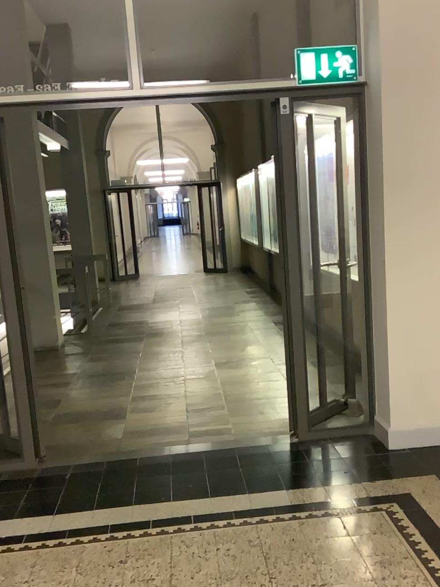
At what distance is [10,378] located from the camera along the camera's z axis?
15.8ft

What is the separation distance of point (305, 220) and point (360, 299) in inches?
27.7

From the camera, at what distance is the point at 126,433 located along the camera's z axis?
16.0 feet

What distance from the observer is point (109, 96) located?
433cm

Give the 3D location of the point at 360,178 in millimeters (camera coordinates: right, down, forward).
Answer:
(872, -707, 4529)

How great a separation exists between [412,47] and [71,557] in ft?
10.5

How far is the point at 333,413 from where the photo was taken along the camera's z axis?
488 cm

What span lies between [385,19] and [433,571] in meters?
2.95

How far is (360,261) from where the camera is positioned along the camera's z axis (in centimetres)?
472

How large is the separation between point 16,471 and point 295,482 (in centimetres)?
169

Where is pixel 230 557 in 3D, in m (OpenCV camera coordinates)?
(0.04, 1.14, 3.11)

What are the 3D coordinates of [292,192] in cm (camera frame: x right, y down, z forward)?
(45, -62, 453)

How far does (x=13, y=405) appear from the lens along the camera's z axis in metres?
4.85

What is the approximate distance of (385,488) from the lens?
3.71 m

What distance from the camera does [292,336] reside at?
4.50 meters

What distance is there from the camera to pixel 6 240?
440 cm

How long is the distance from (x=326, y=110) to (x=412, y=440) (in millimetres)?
2161
